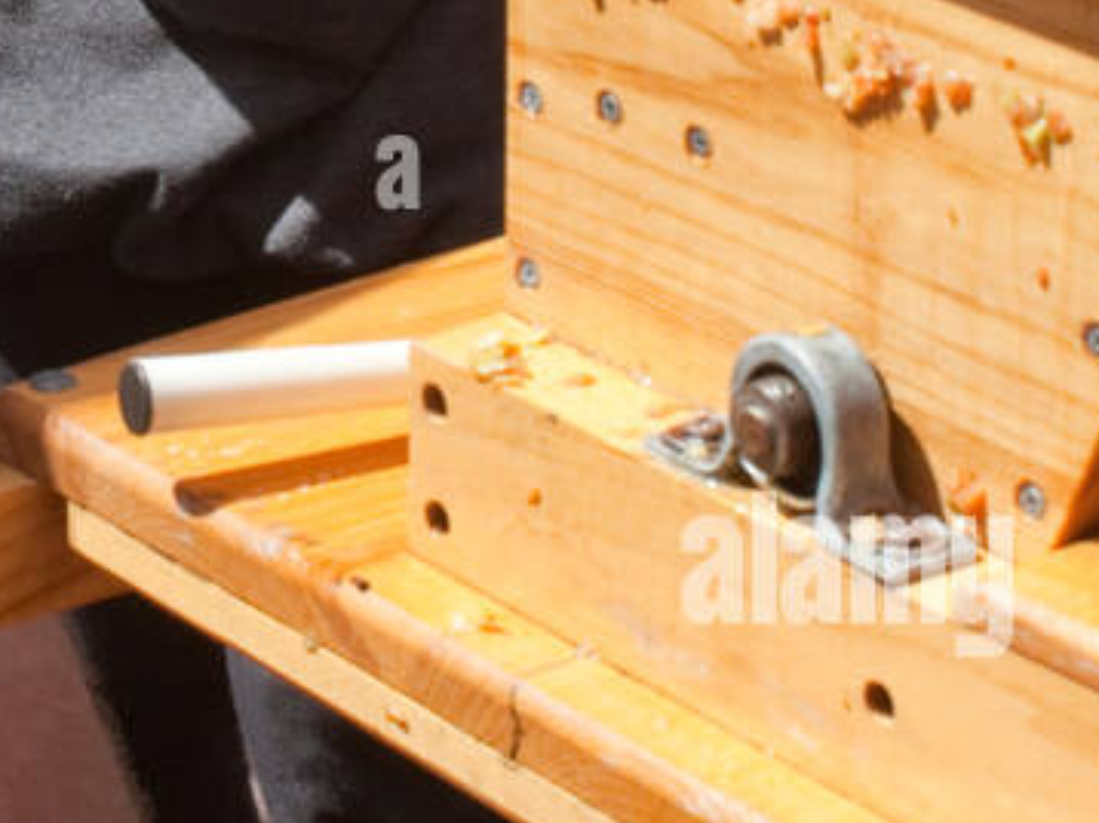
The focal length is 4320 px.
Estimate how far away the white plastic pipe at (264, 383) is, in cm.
154.0
